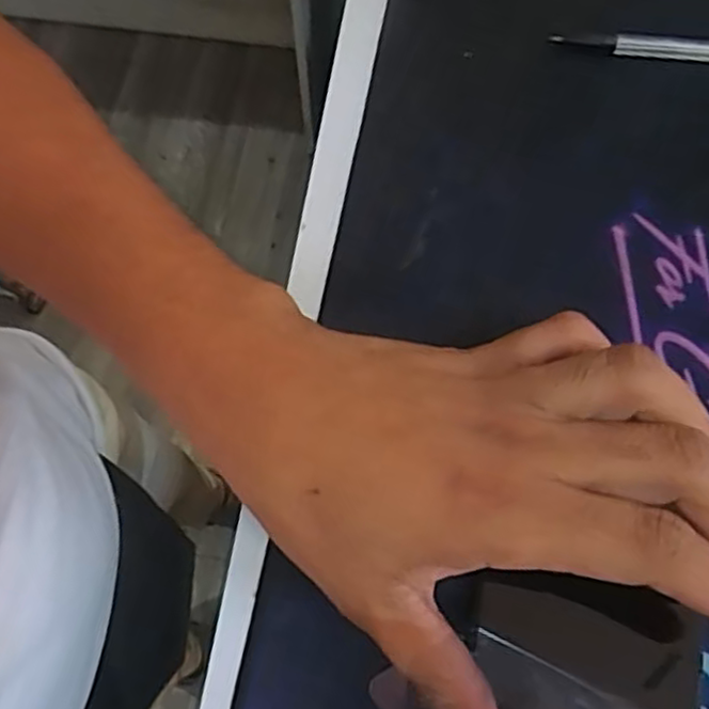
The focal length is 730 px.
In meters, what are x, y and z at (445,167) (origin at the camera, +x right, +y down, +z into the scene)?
(0.038, -0.078, 0.306)

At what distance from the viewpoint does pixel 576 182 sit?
0.308 metres

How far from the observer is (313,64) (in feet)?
4.208

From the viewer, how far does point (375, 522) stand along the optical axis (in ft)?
0.659

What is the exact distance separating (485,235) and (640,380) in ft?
0.381

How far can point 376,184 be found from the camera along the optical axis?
303 mm

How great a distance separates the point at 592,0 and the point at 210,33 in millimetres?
1433

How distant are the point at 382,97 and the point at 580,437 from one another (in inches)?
7.07

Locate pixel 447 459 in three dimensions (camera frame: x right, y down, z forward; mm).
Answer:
(26, 29, 203)

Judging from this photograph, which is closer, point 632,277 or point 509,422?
point 509,422

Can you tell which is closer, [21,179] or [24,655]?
[21,179]

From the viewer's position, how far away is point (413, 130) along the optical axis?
309 mm

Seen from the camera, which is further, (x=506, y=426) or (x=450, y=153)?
(x=450, y=153)

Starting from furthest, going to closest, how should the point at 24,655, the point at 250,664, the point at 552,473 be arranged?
the point at 24,655, the point at 250,664, the point at 552,473

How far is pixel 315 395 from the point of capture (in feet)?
0.715

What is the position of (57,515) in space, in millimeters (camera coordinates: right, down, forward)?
(-136, 73, 328)

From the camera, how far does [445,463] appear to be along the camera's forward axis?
202 mm

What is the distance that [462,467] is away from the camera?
7.91 inches

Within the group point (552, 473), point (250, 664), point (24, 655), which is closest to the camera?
point (552, 473)

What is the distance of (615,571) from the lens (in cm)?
19.5

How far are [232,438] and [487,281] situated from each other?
0.130 metres

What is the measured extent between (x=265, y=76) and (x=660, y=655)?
5.023ft

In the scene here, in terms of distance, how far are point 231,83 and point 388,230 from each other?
1.473 metres
